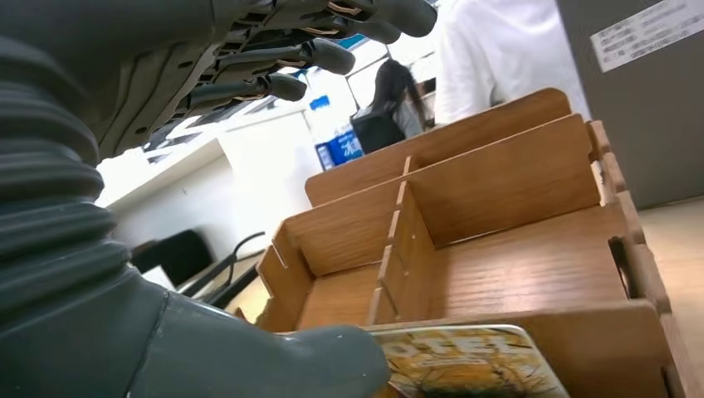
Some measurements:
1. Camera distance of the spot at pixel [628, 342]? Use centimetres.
11.1 cm
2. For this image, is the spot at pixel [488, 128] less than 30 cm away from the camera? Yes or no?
Yes
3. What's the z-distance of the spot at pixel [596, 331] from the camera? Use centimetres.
11.3 cm
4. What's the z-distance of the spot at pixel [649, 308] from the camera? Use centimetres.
10.4 cm
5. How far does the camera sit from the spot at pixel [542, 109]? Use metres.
0.221 m
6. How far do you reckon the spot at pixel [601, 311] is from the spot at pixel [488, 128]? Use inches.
6.1 in
